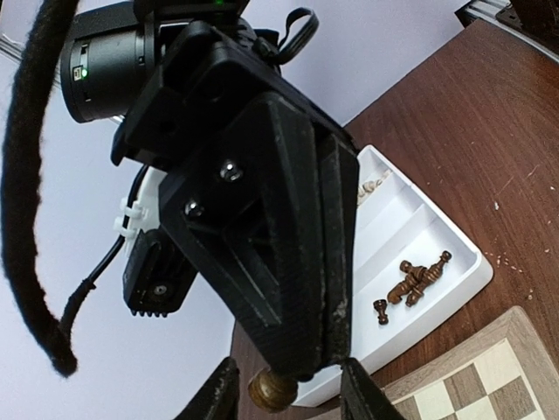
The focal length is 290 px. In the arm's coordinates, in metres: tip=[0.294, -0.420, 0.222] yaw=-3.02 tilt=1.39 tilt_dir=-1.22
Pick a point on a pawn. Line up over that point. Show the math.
Pawn: at (272, 393)
Where the gripper would land: (473, 398)
Error right in the picture ≈ 0.004 m
Error up in the picture ≈ -0.011 m
Picture right, in the arm's axes = (cos(yaw), sin(yaw)) = (cos(-3.02), sin(-3.02)) = (-0.993, -0.121)
Picture up, in the arm's axes = (-sin(yaw), cos(yaw)) = (0.121, -0.993)
Move = error right × picture right + error up × picture up = 0.004 × (-0.993, -0.121) + (-0.011) × (0.121, -0.993) = (-0.005, 0.010) m
Target = tip + move = (0.294, -0.420) + (-0.005, 0.010) = (0.289, -0.410) m
Distance to move = √((-0.005)² + 0.010²) = 0.011 m
Lined up to begin with (within 0.02 m)? 0.011 < 0.02, so yes
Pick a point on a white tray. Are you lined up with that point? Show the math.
White tray: at (425, 234)
Where the gripper would land: (473, 398)
Error right in the picture ≈ 0.005 m (measured parallel to the ground, though from here the point appears left of the landing spot)
Error up in the picture ≈ 0.189 m
Picture right, in the arm's axes = (cos(yaw), sin(yaw)) = (cos(-3.02), sin(-3.02)) = (-0.993, -0.121)
Picture up, in the arm's axes = (-sin(yaw), cos(yaw)) = (0.121, -0.993)
Move = error right × picture right + error up × picture up = 0.005 × (-0.993, -0.121) + 0.189 × (0.121, -0.993) = (0.018, -0.188) m
Target = tip + move = (0.294, -0.420) + (0.018, -0.188) = (0.312, -0.608) m
Distance to move = √(0.018² + (-0.188)²) = 0.189 m
Lined up (within 0.02 m)? 0.189 ≥ 0.02, so no
